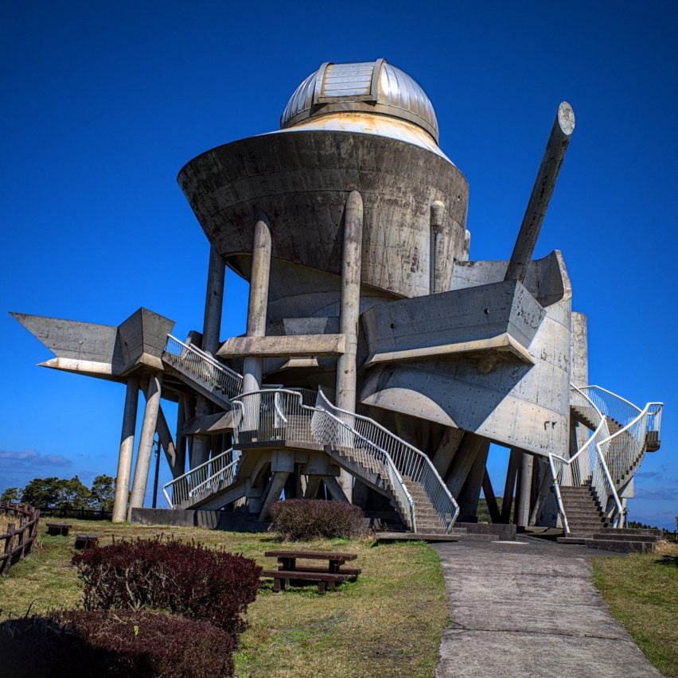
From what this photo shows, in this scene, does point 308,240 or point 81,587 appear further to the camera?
point 308,240

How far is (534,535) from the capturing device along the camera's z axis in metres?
20.6

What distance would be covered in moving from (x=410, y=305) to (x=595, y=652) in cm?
1706

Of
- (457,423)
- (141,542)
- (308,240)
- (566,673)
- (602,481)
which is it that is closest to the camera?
(566,673)

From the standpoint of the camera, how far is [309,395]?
2595 cm

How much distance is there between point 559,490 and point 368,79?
17.9 m

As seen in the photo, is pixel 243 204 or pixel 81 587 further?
pixel 243 204

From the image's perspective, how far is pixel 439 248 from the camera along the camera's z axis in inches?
1092

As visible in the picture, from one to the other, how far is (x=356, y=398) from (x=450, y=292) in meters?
5.43

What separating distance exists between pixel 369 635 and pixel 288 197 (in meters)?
20.4

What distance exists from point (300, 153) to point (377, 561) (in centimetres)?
1644

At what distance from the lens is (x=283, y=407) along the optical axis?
882 inches

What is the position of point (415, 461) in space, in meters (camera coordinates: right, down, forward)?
(2.01, 3.21, 20.52)

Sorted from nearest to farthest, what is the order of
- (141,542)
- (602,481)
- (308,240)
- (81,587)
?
(141,542), (81,587), (602,481), (308,240)

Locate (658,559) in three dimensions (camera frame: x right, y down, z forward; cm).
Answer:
(535, 370, 1315)

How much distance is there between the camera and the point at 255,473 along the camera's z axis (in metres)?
23.5

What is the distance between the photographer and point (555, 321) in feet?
78.6

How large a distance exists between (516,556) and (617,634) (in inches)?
191

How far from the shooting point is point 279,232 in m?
27.5

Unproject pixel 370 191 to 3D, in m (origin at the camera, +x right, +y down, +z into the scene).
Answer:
(1.07, -5.01, 26.69)

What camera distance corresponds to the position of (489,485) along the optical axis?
33.2 m

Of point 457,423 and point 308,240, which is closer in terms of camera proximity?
point 457,423

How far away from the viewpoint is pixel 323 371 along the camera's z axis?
92.5ft
